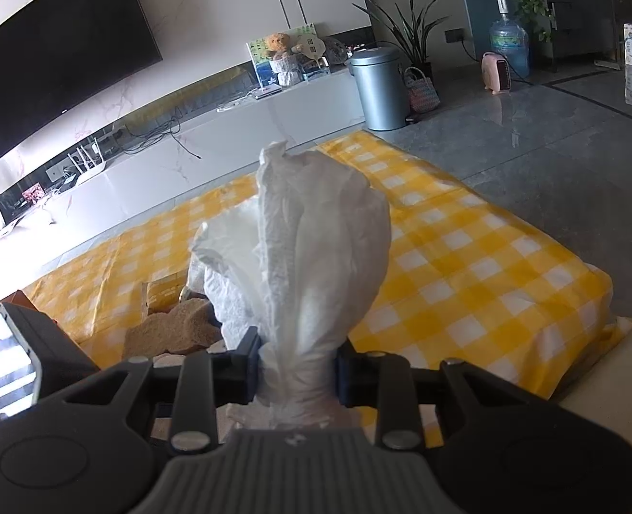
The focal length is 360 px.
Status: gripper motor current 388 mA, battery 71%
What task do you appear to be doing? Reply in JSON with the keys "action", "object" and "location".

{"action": "gripping and holding up", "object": "crumpled white bag-like item", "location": "at a table with a yellow and white checked cover"}

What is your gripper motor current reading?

My gripper motor current is 388 mA.

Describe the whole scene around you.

A table draped in a yellow and white checked cloth fills the middle of the view, with some brown items on it and a crumpled white item held between my gripper's jaws. Behind it, a long white ledge runs along the wall beneath a dark TV screen, holding a white router, cables and a teddy bear. To the right are a metallic bin, a potted plant and a large blue water bottle on a grey tiled floor.

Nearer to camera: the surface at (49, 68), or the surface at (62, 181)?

surface at (49, 68)

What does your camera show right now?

My gripper is holding up a crumpled white item, thin and bag-like, in front of a table with a yellow and white checked cover in a living room.

